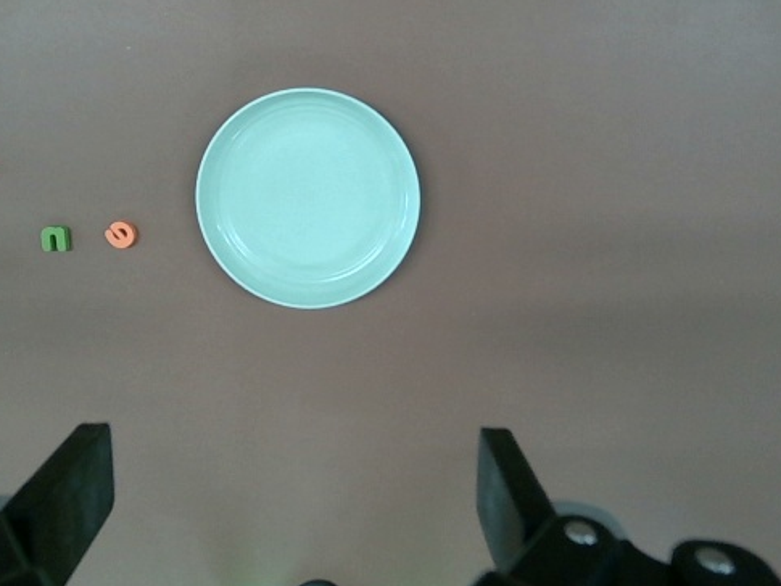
Q: For a two-finger grasp, how wide is the blue plate at pixel (308, 189)?
A: Just about 7.8 in.
Q: What's the distance to the blue plate at pixel (308, 189) from the camera position?
A: 22.4 in.
